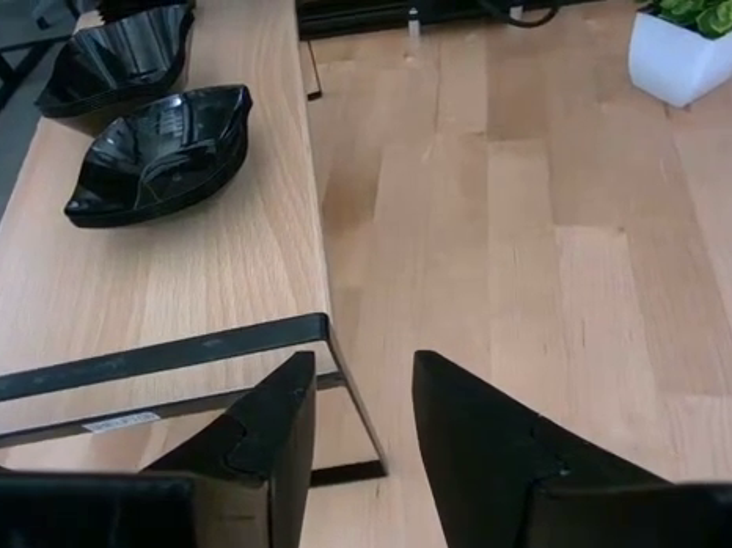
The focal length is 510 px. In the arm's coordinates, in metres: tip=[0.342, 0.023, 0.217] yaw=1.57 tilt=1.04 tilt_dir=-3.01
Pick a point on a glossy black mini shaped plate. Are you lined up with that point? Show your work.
Glossy black mini shaped plate: at (167, 154)
Going straight down, the gripper lands: below the picture
Error right in the picture ~ -0.092 m
Error up in the picture ~ 0.158 m
Picture right, in the arm's axes = (cos(yaw), sin(yaw)) = (cos(1.57), sin(1.57)) = (0.001, 1.000)
Picture up, in the arm's axes = (-sin(yaw), cos(yaw)) = (-1.000, 0.001)
Move = error right * picture right + error up * picture up = -0.092 * (0.001, 1.000) + 0.158 * (-1.000, 0.001) = (-0.158, -0.092) m
New position = tip + move = (0.342, 0.023) + (-0.158, -0.092) = (0.184, -0.069) m
Length of the move = sqrt((-0.158)**2 + (-0.092)**2) = 0.183 m
Lined up (within 0.02 m)? 0.183 >= 0.02, so no
